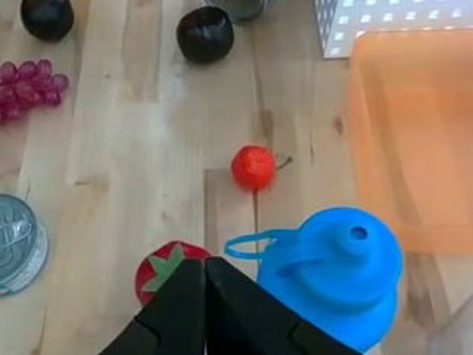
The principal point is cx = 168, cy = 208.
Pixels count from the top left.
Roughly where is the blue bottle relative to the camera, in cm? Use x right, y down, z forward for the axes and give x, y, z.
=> (7.0, 2.5, 20.4)
